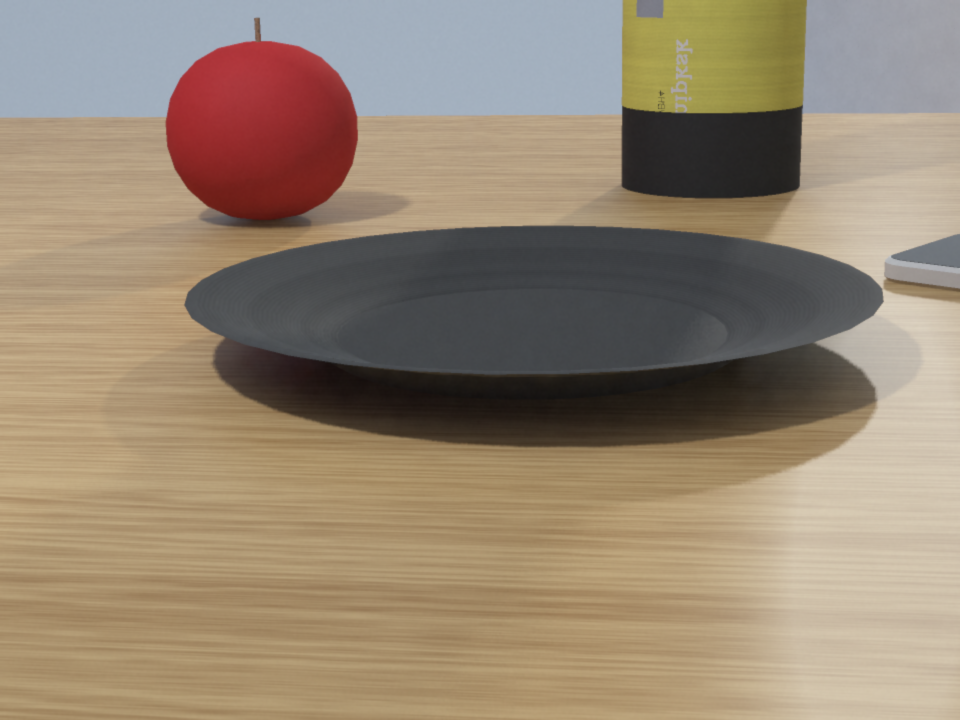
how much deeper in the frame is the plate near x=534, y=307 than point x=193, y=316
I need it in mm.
67 mm
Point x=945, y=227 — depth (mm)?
639 mm
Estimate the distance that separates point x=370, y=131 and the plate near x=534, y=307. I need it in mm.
560 mm
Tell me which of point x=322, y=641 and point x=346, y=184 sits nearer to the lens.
Point x=322, y=641
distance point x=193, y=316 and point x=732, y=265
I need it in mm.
182 mm
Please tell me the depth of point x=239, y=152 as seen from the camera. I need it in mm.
641 mm
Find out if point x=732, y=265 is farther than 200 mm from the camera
Yes
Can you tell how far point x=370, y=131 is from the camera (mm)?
1025 mm
